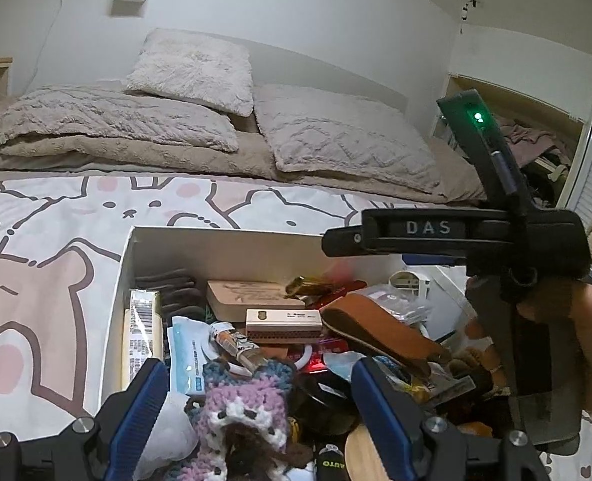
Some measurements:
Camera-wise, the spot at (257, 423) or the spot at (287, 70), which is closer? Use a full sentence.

Between the spot at (287, 70) and the spot at (257, 423), the nearer to the camera turns out to be the spot at (257, 423).

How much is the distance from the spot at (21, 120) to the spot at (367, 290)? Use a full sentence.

The spot at (21, 120) and the spot at (367, 290) sit about 79.4 cm from each other.

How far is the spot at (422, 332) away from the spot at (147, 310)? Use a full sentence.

The straight-line distance between the spot at (422, 332) and the spot at (147, 310) is 23.7 cm.

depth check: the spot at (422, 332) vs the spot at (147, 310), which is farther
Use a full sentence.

For the spot at (422, 332) versus the spot at (147, 310), the deeper object is the spot at (422, 332).

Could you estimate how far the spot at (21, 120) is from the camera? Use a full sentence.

From where the picture was taken, the spot at (21, 120) is about 46.0 cm away.

